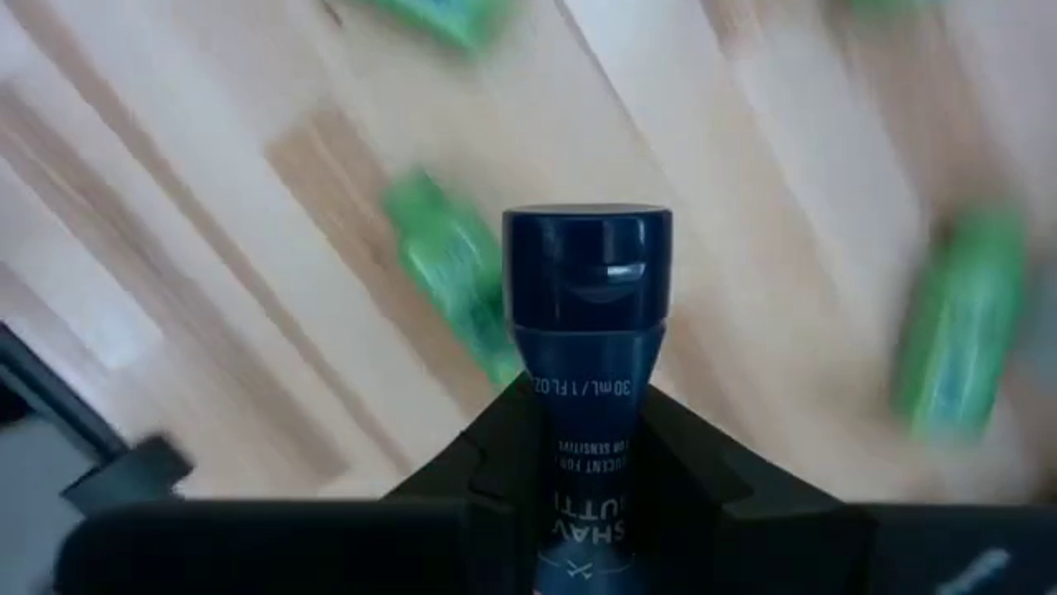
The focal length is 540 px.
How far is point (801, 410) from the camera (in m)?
0.251
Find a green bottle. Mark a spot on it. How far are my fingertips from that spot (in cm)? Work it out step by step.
Where the fingertips would meet: at (579, 391), depth ≈ 10.9 cm
Green bottle: at (970, 298), depth ≈ 21.6 cm
Forward = object depth − fingertip depth = 21.6 − 10.9 = 10.7 cm
Right of the fingertips ≈ 17.0 cm
Down from the fingertips ≈ -1.9 cm
Total distance = √(forward² + right² + down²) = √(10.7² + 17.0² + (-1.9)²) = 20.2 cm
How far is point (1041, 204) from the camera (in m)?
0.227
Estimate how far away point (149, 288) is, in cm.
22.9
